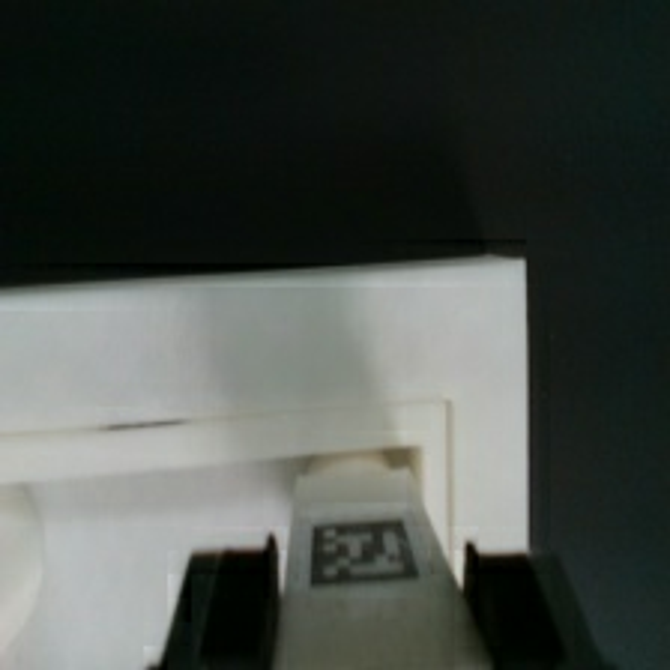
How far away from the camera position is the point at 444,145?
14.7cm

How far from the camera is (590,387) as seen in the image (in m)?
0.15

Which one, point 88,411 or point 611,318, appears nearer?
point 88,411

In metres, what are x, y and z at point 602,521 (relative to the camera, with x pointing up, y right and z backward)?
(-0.036, 0.087, -0.157)

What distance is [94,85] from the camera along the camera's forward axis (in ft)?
0.47

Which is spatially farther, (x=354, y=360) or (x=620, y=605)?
(x=620, y=605)

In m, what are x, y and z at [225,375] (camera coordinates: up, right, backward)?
(-0.007, -0.029, -0.122)

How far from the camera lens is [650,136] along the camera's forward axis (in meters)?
0.15

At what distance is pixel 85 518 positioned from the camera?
0.15 meters

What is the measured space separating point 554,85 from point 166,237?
12.3 cm

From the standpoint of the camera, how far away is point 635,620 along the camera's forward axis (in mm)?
160

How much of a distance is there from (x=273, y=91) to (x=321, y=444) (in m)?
0.06

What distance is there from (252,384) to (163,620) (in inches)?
2.43

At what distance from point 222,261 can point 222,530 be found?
0.05 metres

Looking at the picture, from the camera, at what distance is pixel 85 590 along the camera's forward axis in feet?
0.49

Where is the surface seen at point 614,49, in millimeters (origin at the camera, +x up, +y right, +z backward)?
(49, 86, -148)

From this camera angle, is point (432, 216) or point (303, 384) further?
point (432, 216)

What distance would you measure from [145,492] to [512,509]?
109mm

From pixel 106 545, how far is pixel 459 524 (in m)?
0.11

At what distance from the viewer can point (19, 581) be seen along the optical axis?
5.29 inches

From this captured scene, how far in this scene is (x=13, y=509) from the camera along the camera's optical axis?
13.6 cm
